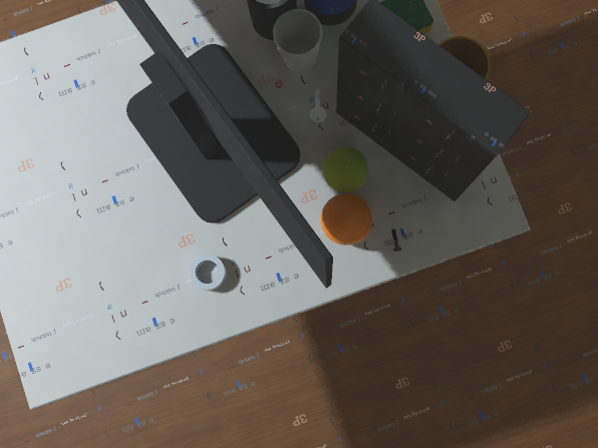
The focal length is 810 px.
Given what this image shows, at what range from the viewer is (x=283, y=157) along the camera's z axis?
3.708 ft

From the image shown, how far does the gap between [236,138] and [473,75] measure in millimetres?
296

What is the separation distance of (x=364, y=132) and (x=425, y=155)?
0.136 meters

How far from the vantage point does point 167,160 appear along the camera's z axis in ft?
3.726

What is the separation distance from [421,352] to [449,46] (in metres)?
0.786

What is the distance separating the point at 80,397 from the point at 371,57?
3.723 ft

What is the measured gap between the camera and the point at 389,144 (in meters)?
1.097

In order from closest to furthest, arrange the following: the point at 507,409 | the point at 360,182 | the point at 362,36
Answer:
the point at 362,36 < the point at 360,182 < the point at 507,409

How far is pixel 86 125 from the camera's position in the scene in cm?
115.7

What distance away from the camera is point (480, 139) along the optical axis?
33.05 inches

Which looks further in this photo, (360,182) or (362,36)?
(360,182)

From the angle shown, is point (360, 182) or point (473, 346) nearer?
point (360, 182)

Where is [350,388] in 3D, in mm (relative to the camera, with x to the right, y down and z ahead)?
(107, 341, 1683)

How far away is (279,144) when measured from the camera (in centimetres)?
113.3

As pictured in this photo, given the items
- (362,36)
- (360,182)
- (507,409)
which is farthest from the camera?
(507,409)

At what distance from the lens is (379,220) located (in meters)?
1.123

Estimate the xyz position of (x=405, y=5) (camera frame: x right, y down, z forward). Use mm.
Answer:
(148, -303, 1129)

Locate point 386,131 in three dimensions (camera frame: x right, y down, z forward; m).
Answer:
(0.113, -0.119, 1.051)

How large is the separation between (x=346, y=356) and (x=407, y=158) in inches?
27.59

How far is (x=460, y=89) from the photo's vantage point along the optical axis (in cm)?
84.8

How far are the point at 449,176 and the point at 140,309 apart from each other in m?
0.452

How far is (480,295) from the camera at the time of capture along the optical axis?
5.581 ft

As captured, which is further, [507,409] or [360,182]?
[507,409]
